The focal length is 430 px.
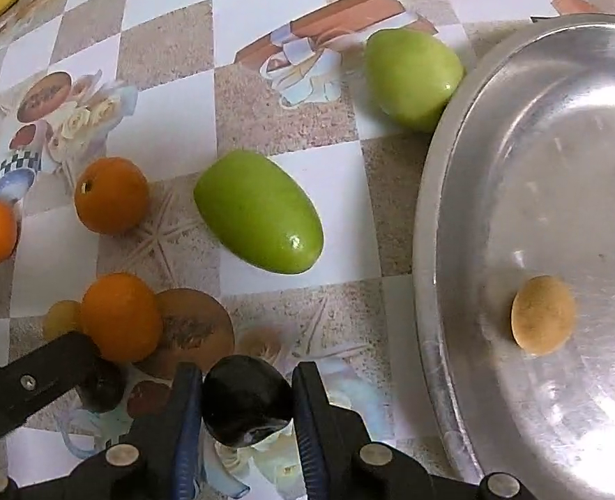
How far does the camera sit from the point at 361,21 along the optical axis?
19.9 cm

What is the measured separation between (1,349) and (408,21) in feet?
0.93

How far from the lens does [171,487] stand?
6.9 cm

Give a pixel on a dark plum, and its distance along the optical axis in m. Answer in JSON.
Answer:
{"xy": [247, 406], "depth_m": 0.107}

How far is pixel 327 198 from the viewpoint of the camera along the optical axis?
6.94 inches

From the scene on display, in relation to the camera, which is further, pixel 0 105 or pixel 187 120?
pixel 0 105

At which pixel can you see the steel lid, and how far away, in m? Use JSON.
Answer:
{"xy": [593, 120], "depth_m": 0.158}

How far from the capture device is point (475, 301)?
146 millimetres

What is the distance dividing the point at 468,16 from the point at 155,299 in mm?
210

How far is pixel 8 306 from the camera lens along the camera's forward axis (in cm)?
19.7

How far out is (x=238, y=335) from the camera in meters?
0.17

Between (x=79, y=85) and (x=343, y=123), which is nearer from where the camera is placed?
(x=343, y=123)

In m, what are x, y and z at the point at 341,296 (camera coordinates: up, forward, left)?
(-0.018, 0.163, -0.013)

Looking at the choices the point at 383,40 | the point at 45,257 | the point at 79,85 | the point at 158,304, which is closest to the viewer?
the point at 383,40

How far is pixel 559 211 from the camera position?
153mm

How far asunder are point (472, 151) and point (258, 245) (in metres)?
0.09

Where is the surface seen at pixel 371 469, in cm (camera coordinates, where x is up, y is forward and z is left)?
(-4.2, 7.4, -1.3)

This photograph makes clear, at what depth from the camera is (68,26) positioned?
258 mm

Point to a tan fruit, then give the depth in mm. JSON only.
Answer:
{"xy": [542, 315], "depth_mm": 126}

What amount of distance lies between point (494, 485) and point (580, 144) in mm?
152
